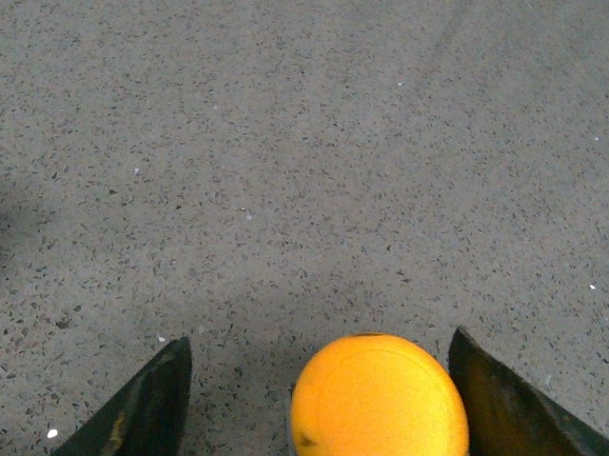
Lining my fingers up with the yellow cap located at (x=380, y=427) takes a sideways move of 0.011 meters to the right.
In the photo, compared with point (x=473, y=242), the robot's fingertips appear lower.
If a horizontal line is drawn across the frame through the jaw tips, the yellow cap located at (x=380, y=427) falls below it.
